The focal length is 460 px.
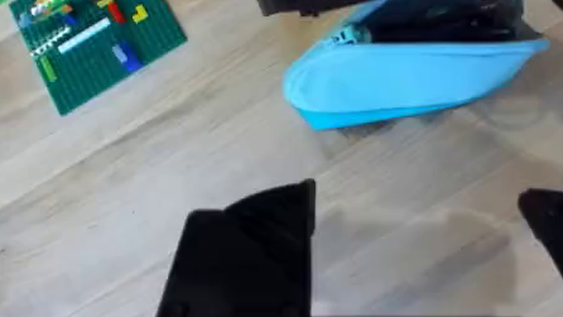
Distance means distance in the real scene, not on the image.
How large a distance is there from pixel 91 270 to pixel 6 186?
0.450ft

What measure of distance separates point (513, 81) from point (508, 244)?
0.159 m

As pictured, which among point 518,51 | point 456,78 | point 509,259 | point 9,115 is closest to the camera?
point 518,51

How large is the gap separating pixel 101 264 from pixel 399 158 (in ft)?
1.040

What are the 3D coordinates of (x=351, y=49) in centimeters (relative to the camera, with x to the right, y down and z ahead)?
(5.7, -8.9, 37.2)

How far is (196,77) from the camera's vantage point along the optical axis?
0.502 m

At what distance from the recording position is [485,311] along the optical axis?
40.4cm

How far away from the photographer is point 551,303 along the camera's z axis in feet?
1.297

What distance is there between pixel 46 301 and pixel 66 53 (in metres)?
0.264

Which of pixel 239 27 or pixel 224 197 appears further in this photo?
pixel 239 27

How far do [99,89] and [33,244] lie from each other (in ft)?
0.576

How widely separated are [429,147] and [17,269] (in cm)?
43.8

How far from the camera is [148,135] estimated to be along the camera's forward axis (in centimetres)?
49.9

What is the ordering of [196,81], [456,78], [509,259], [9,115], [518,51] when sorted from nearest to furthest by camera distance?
[518,51]
[456,78]
[509,259]
[196,81]
[9,115]

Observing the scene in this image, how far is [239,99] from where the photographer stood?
1.602 feet

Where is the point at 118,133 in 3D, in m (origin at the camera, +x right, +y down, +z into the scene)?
(-0.173, -0.027, 0.506)

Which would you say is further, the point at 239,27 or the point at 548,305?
the point at 239,27

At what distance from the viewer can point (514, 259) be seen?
0.408 m

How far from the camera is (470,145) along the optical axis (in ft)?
1.427

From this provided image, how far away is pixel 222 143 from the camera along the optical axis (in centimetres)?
48.2

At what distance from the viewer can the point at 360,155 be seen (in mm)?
453

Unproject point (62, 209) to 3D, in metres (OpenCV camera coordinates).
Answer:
(-0.228, 0.053, 0.500)
